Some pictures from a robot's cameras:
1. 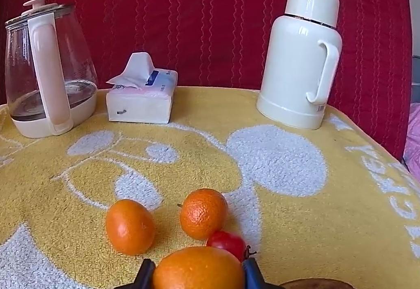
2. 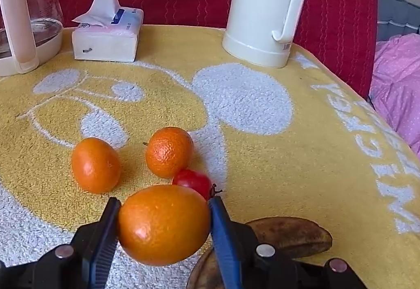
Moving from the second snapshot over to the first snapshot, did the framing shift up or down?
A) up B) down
A

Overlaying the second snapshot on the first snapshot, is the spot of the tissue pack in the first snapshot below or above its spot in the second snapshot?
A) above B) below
B

